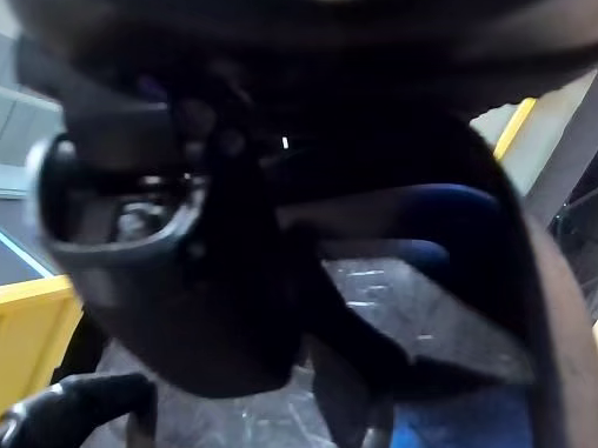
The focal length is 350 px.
Question: Please report the distance between the lens and pixel (496,180). A rough figure will do.
Answer: 67 mm.

Question: Quick one: depth of pixel (316,401)? A rough figure will do.
Answer: 79 mm.

Question: how far the housing at (417,322) from pixel (462,433)
A rough figure will do.
Answer: 22 mm.

